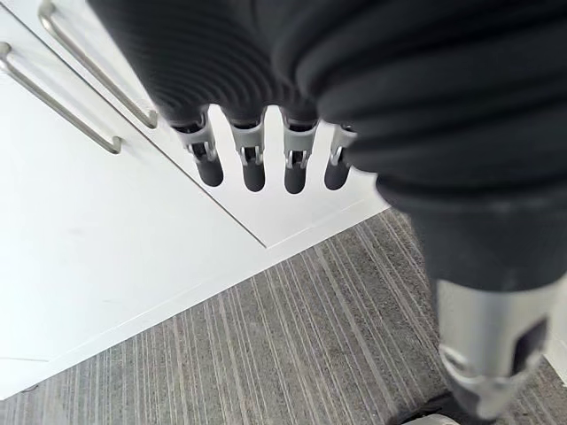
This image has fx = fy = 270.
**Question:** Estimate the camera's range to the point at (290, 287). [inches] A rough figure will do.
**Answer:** 27 in.

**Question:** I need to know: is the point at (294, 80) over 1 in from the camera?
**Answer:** Yes.

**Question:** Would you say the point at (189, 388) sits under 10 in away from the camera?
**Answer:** No.

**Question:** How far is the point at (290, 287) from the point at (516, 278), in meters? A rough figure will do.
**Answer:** 0.63 m.

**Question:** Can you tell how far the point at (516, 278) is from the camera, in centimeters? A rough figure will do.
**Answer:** 7 cm.

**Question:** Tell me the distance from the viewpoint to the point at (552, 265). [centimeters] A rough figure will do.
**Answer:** 6 cm.

